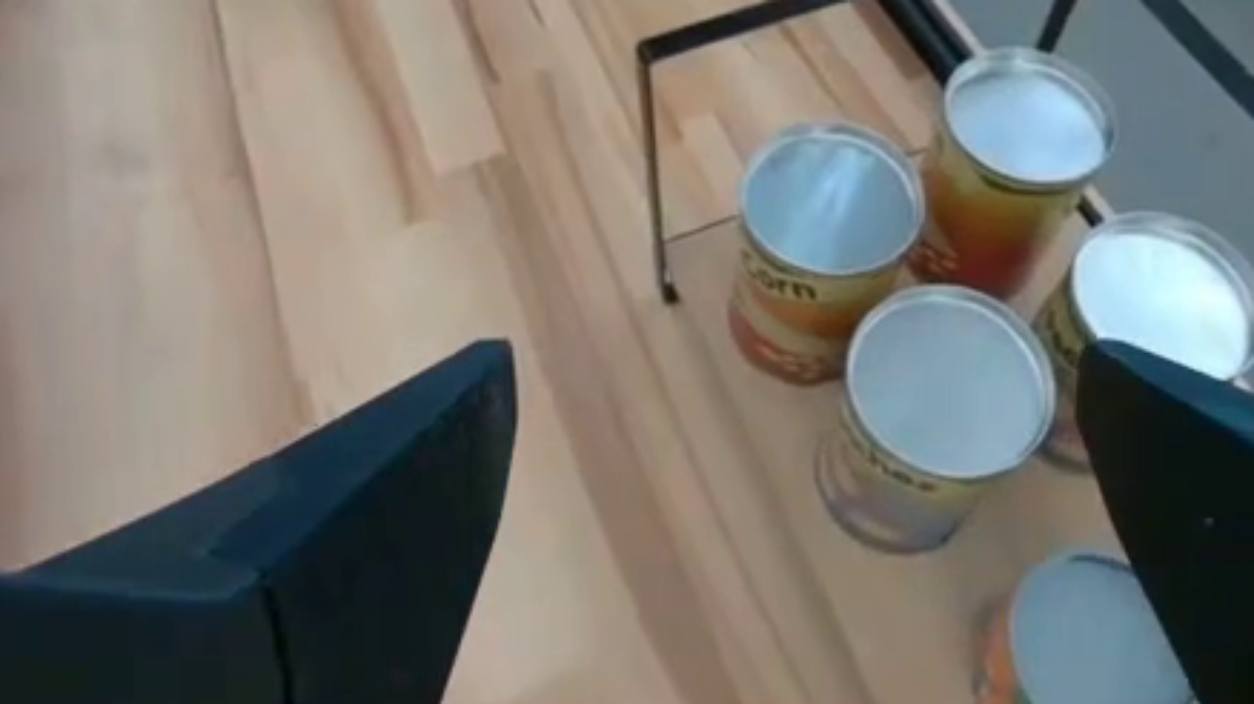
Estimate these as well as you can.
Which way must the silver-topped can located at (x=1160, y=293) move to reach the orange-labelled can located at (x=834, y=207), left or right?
left
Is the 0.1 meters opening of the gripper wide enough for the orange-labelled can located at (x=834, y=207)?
yep
